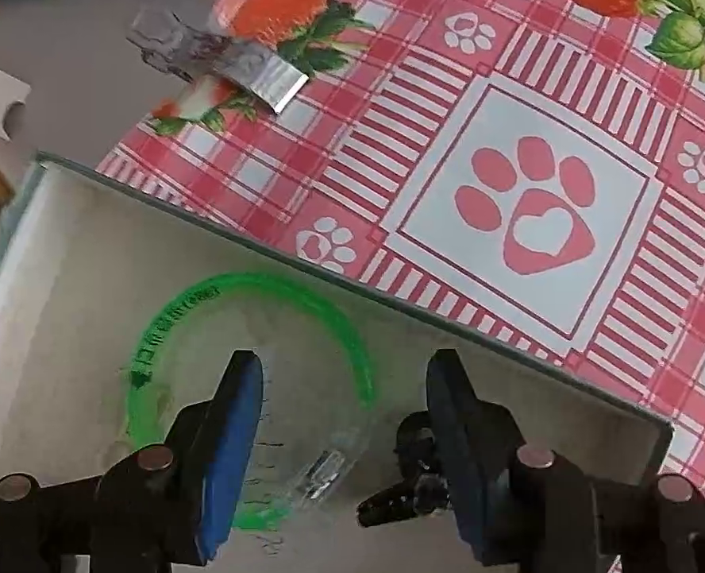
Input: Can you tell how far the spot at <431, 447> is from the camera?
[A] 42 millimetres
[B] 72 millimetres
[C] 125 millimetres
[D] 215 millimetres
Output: [C] 125 millimetres
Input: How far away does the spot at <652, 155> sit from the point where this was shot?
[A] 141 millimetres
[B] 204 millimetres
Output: [A] 141 millimetres
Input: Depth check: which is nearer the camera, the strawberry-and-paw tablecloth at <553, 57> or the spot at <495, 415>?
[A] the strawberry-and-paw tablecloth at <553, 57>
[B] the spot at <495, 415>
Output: [B] the spot at <495, 415>
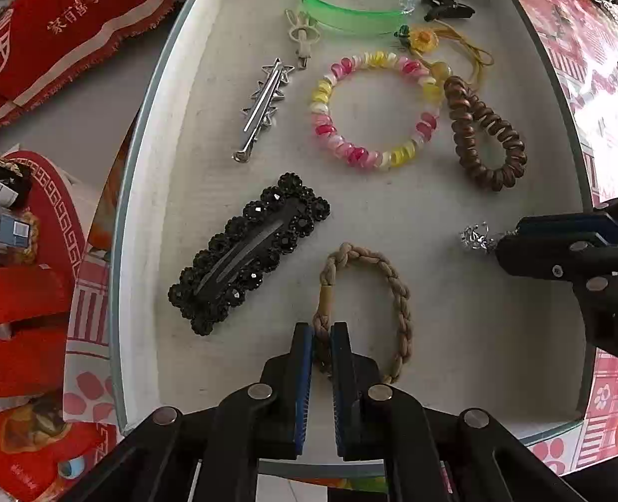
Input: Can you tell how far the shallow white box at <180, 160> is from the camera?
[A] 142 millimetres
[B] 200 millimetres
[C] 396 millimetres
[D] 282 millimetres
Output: [A] 142 millimetres
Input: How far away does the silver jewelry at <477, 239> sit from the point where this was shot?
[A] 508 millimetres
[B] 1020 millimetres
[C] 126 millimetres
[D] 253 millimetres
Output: [C] 126 millimetres
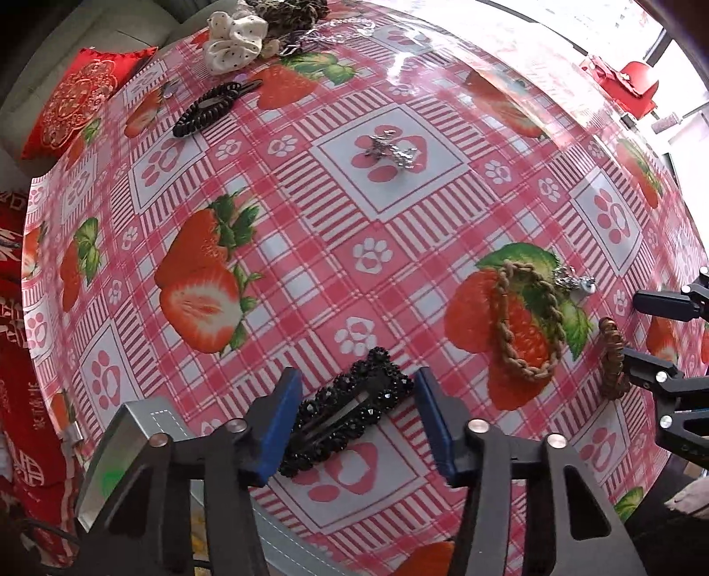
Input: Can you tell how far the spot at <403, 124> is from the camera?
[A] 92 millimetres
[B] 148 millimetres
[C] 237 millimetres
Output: [B] 148 millimetres
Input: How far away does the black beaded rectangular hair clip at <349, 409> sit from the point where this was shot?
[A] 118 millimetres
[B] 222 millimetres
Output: [A] 118 millimetres
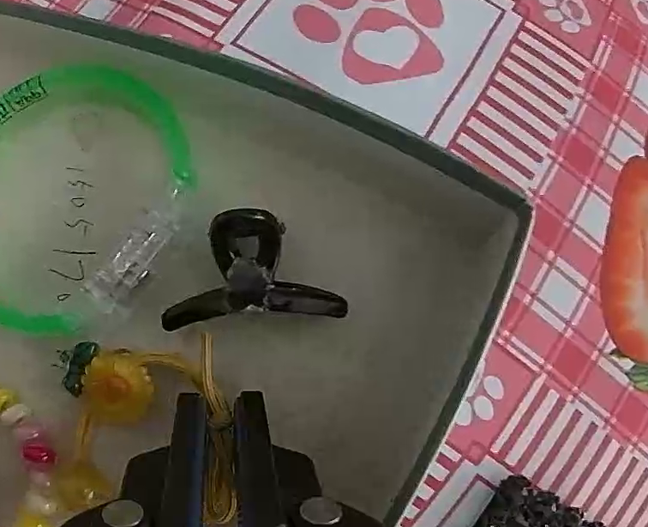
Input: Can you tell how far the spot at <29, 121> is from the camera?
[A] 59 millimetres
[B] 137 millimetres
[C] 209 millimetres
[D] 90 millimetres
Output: [B] 137 millimetres
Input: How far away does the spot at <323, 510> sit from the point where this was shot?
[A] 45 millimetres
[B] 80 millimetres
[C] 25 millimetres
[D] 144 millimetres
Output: [B] 80 millimetres
